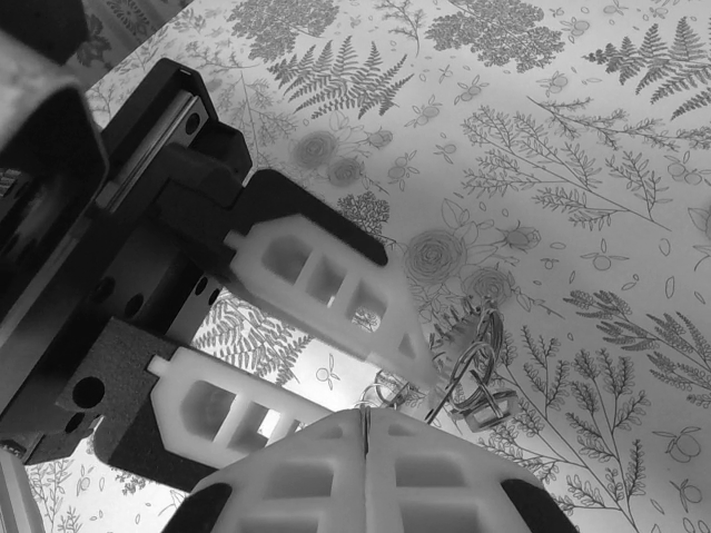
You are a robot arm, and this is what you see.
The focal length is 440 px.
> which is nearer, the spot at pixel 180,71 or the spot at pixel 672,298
The spot at pixel 180,71
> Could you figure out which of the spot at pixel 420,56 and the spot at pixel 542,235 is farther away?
The spot at pixel 420,56
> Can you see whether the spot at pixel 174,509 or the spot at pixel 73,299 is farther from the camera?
The spot at pixel 174,509
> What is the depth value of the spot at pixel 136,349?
9.7 cm
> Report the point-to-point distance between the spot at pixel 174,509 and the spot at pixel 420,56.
38.8 cm
